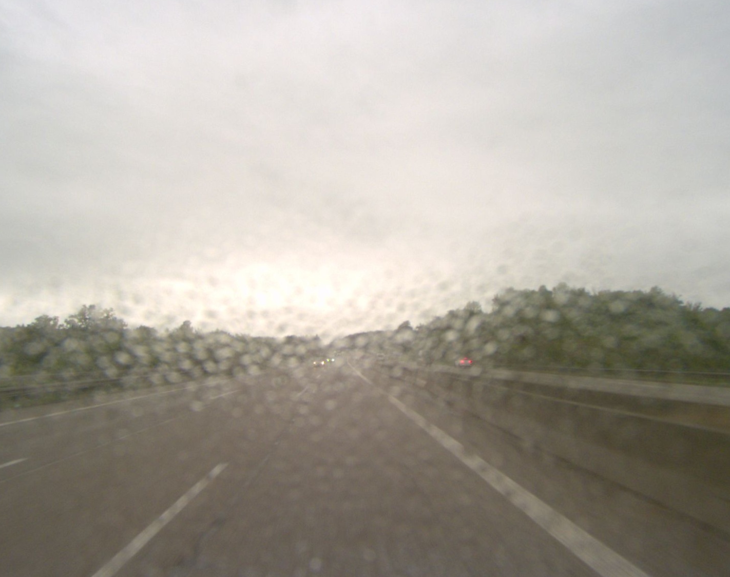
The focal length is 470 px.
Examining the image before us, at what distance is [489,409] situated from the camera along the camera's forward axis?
10.4 metres

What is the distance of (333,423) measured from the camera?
11128 millimetres

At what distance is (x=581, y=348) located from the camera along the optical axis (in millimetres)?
62696

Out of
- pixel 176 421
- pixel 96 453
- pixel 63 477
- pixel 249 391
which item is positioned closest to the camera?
pixel 63 477

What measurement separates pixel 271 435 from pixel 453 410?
5.54 m

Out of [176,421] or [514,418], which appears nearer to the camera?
[514,418]

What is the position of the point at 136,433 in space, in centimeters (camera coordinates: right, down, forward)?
(-553, 346, 1047)

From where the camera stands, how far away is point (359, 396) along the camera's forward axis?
59.8 feet

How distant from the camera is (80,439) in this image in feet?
31.7

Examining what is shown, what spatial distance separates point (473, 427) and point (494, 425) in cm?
60

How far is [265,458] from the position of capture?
295 inches

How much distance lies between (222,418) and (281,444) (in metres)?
4.79

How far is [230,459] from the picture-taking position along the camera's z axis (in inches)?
291

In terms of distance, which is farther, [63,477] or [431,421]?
[431,421]

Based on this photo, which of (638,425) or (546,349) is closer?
(638,425)

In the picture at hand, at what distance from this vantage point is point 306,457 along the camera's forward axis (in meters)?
7.59

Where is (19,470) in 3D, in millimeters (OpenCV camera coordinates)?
(-5603, 2913, 6818)

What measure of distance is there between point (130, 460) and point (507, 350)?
231 ft

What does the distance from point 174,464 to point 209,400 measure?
1236cm

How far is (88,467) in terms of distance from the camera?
274 inches

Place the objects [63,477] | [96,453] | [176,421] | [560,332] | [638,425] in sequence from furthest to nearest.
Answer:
[560,332], [176,421], [96,453], [638,425], [63,477]

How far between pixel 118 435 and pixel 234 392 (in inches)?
497

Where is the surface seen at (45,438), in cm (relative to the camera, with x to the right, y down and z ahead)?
(-759, 350, 1015)
